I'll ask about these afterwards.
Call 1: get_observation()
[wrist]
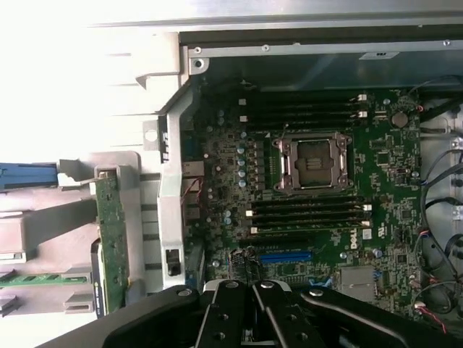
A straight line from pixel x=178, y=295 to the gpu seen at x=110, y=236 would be 24 cm long.
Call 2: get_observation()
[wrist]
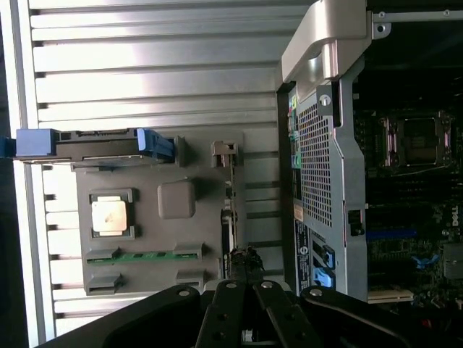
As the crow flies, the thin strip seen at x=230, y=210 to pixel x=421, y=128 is 27 cm.
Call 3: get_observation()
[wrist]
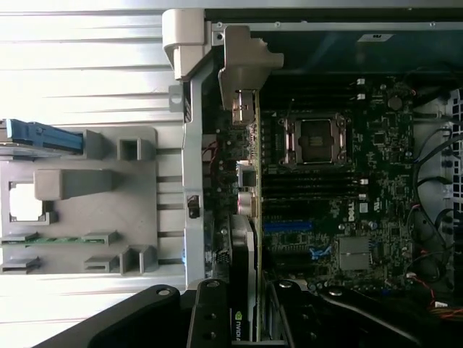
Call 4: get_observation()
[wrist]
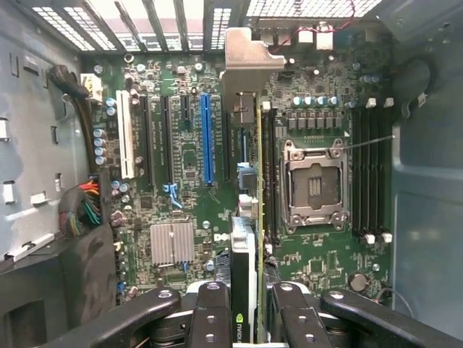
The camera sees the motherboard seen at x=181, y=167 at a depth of 30 cm.
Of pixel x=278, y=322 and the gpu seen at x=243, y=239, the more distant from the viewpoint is the gpu seen at x=243, y=239.
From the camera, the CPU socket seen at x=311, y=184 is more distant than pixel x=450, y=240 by 6 cm.
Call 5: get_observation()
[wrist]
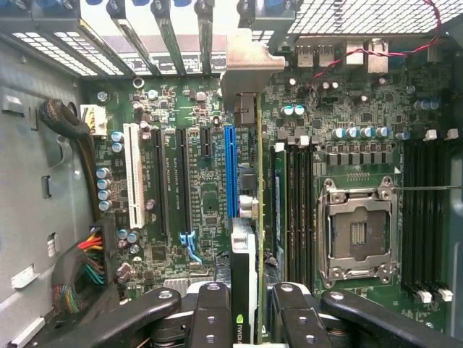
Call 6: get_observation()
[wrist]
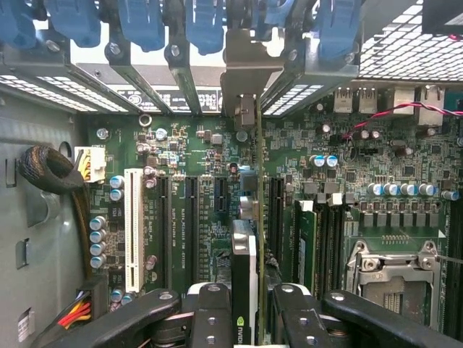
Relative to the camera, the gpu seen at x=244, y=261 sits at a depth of 12 cm.
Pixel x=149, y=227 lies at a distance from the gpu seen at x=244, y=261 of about 11 cm.
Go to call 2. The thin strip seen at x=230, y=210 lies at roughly 31 cm from the camera.
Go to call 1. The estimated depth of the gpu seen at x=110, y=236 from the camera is 31 cm.
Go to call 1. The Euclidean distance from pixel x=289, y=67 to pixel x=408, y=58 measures 11 cm.
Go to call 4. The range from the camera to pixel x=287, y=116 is 31 cm.
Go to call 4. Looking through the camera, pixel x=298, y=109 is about 31 cm away.
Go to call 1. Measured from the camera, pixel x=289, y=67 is 27 cm away.
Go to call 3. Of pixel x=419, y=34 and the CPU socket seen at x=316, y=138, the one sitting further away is the CPU socket seen at x=316, y=138.
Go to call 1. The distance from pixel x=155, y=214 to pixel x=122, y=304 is 11 cm.
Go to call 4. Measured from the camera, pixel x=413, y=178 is 29 cm away.
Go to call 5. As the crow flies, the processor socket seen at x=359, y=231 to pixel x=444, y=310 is 12 cm.
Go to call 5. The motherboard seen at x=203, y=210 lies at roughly 25 cm from the camera.
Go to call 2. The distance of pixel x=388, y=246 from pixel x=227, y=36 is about 35 cm.
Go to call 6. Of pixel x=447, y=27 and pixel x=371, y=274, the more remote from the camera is pixel x=371, y=274.
